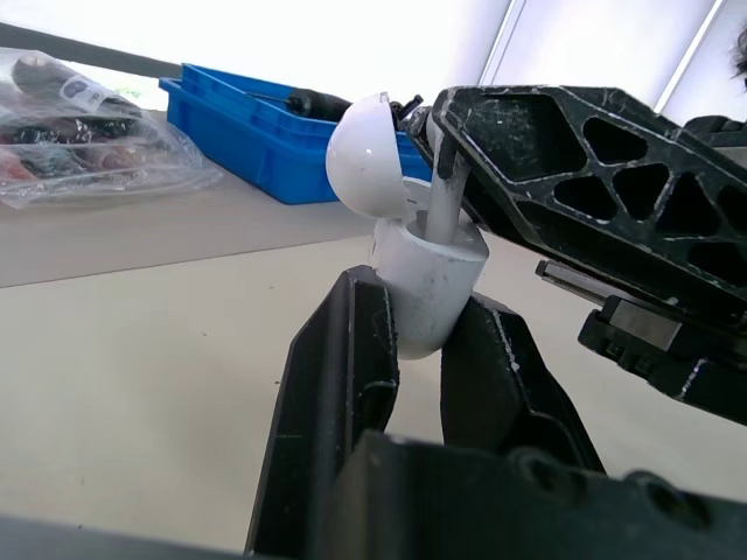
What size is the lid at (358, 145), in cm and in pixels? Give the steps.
True size ≈ 1.9 cm
Edges: (351, 105), (373, 217)
Apparent size = √((373 - 351)² + (217 - 105)²) = 114 px
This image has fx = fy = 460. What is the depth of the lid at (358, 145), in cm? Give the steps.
Distance from the camera = focal length · true size / apparent size = 460 · 1.9 / 114 = 7.7 cm
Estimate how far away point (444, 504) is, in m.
0.045
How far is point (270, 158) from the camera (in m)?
0.445
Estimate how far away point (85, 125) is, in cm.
34.3
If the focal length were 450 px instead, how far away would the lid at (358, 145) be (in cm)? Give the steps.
Distance from the camera = focal length · true size / apparent size = 450 · 1.9 / 114 = 7.5 cm
